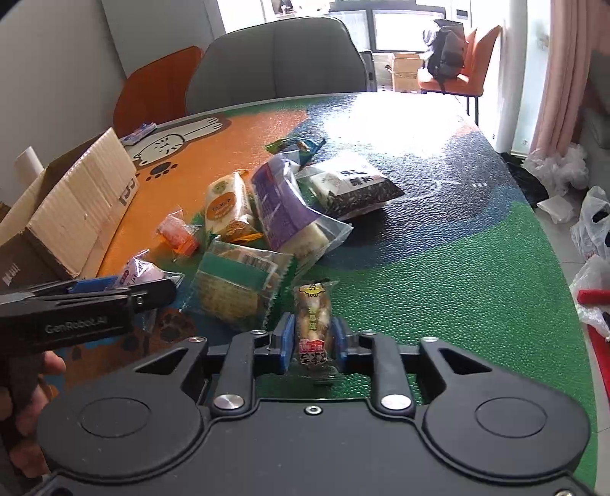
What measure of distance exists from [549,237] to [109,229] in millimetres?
1604

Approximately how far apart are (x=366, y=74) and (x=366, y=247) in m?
0.503

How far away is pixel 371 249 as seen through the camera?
0.682 feet

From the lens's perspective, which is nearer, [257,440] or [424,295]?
[257,440]

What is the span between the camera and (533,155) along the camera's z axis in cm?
125.8

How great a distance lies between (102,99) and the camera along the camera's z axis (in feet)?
2.581

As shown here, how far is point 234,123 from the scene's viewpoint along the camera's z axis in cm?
43.1

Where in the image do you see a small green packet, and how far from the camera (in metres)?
(297, 147), 0.281 metres

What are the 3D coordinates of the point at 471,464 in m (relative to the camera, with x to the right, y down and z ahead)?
(0.028, 0.037, 0.034)

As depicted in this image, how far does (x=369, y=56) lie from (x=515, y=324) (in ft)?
3.960

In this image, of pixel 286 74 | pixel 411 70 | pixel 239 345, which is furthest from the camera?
pixel 411 70

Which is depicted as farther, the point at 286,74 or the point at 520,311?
the point at 286,74

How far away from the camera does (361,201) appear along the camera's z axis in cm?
21.2

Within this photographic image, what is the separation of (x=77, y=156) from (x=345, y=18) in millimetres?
3062

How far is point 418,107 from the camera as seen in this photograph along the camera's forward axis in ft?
1.244

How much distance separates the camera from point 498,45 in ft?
3.562

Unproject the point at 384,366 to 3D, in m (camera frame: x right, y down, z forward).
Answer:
(0.020, 0.032, 0.074)

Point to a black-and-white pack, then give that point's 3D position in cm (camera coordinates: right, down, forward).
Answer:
[354,187], at (3.1, -5.0, 21.1)

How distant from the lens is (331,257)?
20.8 cm

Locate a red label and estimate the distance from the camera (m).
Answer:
(311, 346), 0.118 m
